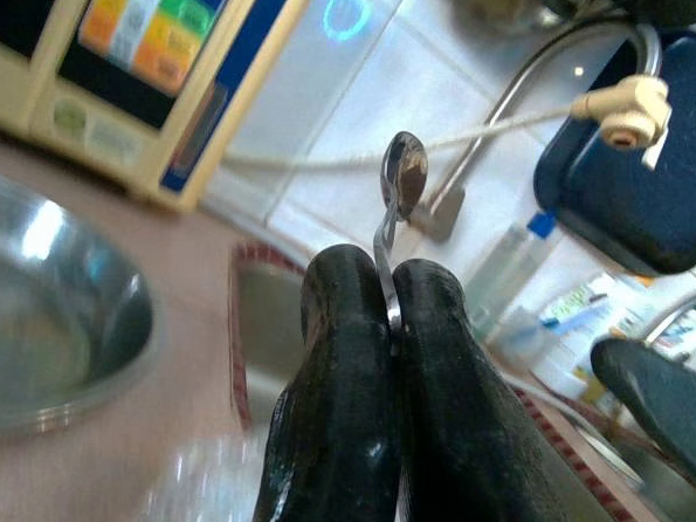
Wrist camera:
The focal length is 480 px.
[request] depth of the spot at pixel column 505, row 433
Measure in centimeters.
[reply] 5.9 cm
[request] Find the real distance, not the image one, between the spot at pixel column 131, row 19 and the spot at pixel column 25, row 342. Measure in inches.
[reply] 8.5 in
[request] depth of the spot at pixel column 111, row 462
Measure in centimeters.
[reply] 16.6 cm
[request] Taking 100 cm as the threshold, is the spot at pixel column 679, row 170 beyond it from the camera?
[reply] No
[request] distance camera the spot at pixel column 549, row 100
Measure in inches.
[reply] 22.3 in
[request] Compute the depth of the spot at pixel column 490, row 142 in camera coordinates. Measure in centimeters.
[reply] 58.6 cm
